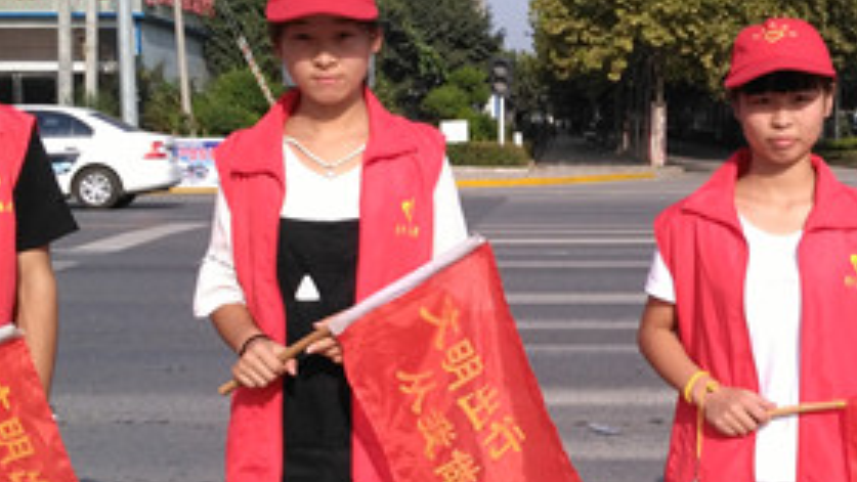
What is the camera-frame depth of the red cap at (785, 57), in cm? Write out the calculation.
Edges: (723, 82), (836, 69)
Actual size across the line of sight ≈ 19.0 cm
Size in the image = √((836 - 723)² + (82 - 69)²) = 114 px
Focal length ≈ 1490 px
Distance from the camera = focal length · actual size / size in the image = 1490 · 19.0 / 114 = 248.3 cm
